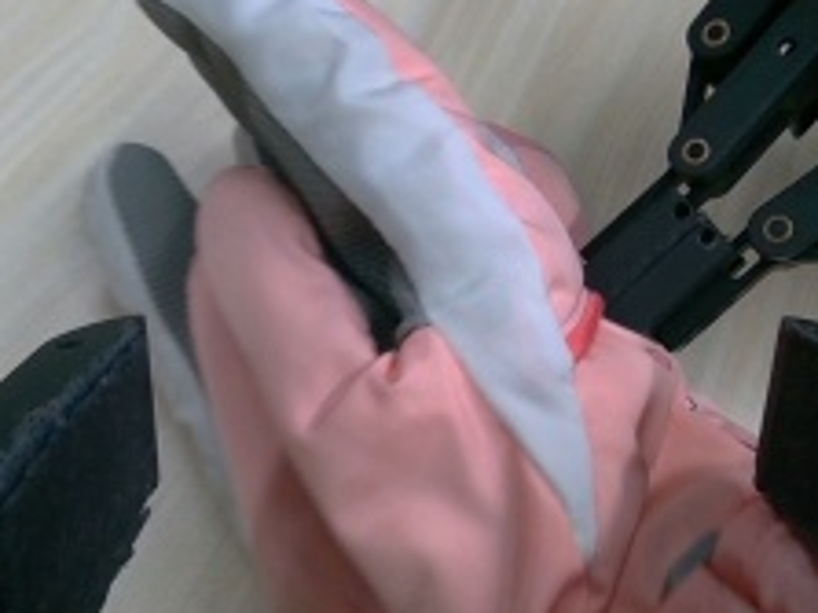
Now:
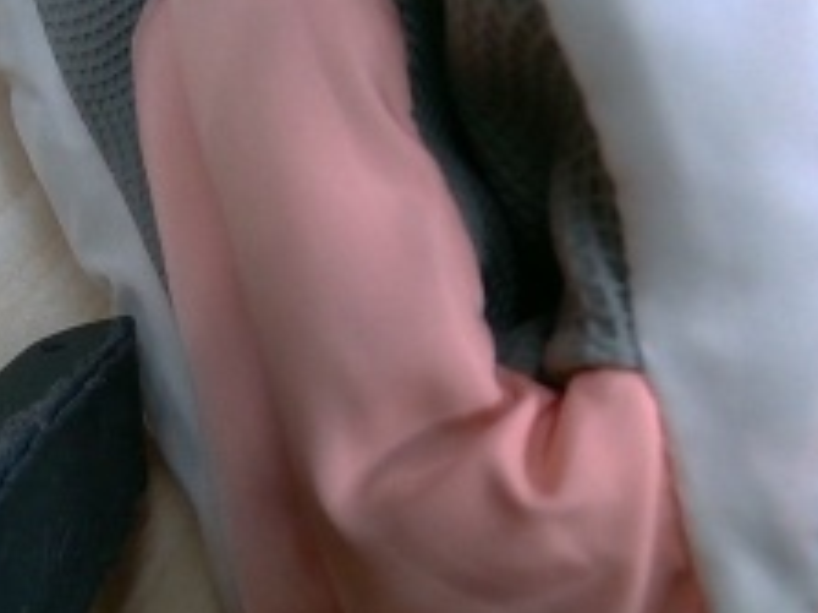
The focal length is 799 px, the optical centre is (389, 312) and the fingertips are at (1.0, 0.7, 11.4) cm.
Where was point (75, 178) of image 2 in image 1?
[170, 368]
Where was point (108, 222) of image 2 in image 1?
[191, 392]
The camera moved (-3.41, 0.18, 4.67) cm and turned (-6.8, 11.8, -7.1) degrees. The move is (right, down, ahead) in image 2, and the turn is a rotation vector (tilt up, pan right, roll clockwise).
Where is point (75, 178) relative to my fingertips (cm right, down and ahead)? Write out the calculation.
Match in image 1: (170, 368)
Lens distortion: small
With the camera's turn undone = (170, 368) rotated by (6.8, -11.8, 7.1) degrees = (-20, 233)
Shift in x = -20 − 75 = -95 px
Pixels from centre = -20 − 389 = -409 px
Depth = (focal length × move right − pixels from centre × move ahead) / shift = (799 × (-3.41) − (-409) × 4.67) / (-95) = (-2724.59 − (-1910.03)) / (-95) = -814.56 / (-95) = 8.6 cm
Right of the camera = (x − centre x) × depth / focal length = (75 − 389) × 8.6 / 799 = -3.4 cm
Down from the camera = (y − centre y) × depth / focal length = (178 − 312) × 8.6 / 799 = -1.4 cm
From the fingertips = (right, down, depth) − fingertips = (-3.4, -1.4, 8.6) − (1.0, 0.7, 11.4) = (-4.4, -2.1, -2.8) cm
Between the fingers? no
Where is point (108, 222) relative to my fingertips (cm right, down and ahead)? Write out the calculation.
Match in image 1: (191, 392)
Lens distortion: small
With the camera's turn undone = (191, 392) rotated by (6.8, -11.8, 7.1) degrees = (2, 262)
Shift in x = 2 − 108 = -106 px
Pixels from centre = 2 − 389 = -387 px
Depth = (focal length × move right − pixels from centre × move ahead) / shift = (799 × (-3.41) − (-387) × 4.67) / (-106) = (-2724.59 − (-1807.29)) / (-106) = -917.3 / (-106) = 8.7 cm
Right of the camera = (x − centre x) × depth / focal length = (108 − 389) × 8.7 / 799 = -3.1 cm
Down from the camera = (y − centre y) × depth / focal length = (222 − 312) × 8.7 / 799 = -1.0 cm
From the fingertips = (right, down, depth) − fingertips = (-3.1, -1.0, 8.7) − (1.0, 0.7, 11.4) = (-4.1, -1.7, -2.7) cm
Between the fingers? no
